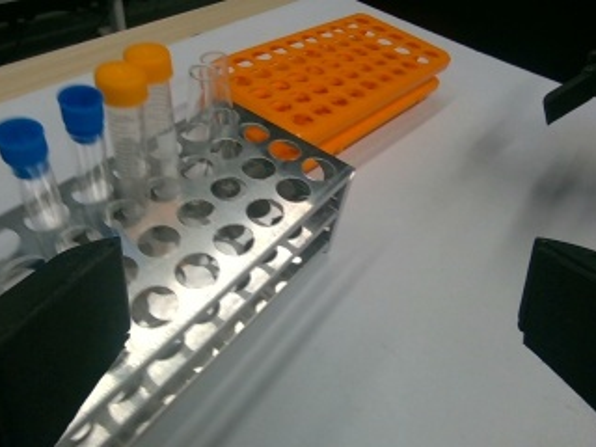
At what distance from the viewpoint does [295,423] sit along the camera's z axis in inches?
8.12

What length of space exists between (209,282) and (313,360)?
91 mm

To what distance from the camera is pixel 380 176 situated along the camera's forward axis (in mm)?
349

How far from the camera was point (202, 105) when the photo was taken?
0.218 m

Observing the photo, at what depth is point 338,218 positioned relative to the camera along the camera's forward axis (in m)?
0.260

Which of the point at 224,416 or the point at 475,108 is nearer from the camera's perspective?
the point at 224,416

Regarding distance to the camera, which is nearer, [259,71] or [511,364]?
[511,364]

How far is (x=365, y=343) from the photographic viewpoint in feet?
0.796

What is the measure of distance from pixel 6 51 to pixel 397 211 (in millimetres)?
1873

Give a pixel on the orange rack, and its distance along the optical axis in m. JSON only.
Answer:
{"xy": [339, 75], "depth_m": 0.357}

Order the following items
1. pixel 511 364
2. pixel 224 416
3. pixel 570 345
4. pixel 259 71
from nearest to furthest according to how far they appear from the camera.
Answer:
pixel 570 345 → pixel 224 416 → pixel 511 364 → pixel 259 71

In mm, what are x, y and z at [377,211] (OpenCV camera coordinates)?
(62, -9, 319)

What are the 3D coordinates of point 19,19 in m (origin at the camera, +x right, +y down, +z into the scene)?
(-1.187, -0.869, 1.676)

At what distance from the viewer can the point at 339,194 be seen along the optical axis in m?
0.243

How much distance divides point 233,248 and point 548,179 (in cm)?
33.1

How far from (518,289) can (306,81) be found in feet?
0.764

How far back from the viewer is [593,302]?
0.226 ft

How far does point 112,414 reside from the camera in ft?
0.504
